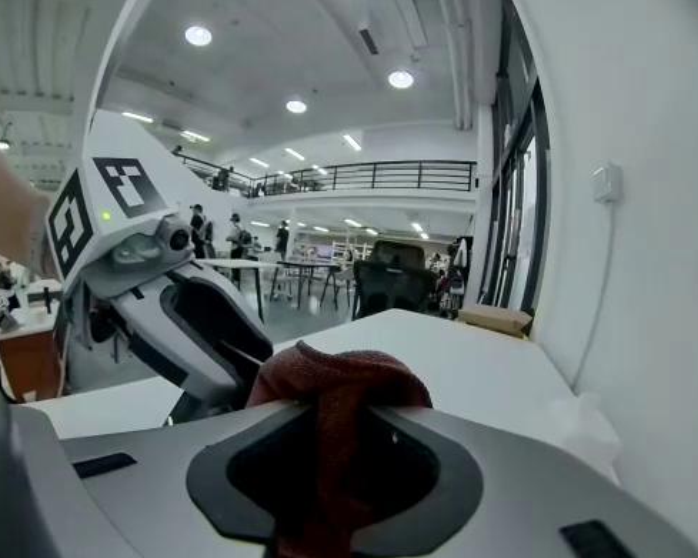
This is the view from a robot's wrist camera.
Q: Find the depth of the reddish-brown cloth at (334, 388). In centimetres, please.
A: 9.4 centimetres
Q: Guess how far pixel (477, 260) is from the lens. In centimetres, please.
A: 384.5 centimetres
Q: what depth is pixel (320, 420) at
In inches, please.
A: 3.6 inches
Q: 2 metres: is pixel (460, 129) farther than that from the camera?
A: Yes
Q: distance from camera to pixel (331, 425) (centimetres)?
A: 9.1 centimetres
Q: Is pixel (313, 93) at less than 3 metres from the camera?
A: No
